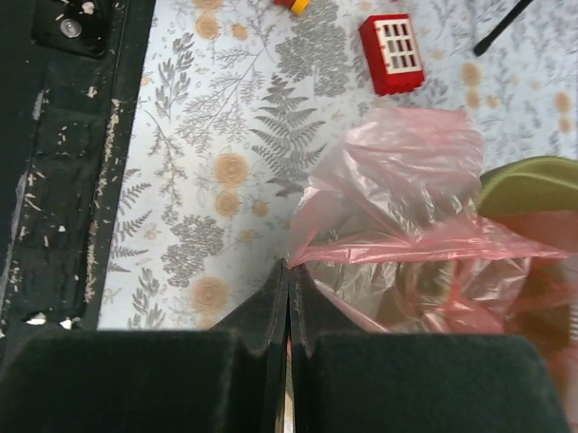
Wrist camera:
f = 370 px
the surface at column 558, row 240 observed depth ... 25 cm.
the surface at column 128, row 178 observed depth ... 41 cm.
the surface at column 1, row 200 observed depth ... 37 cm.
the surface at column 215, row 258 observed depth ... 43 cm.
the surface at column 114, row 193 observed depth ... 40 cm.
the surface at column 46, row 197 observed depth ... 38 cm.
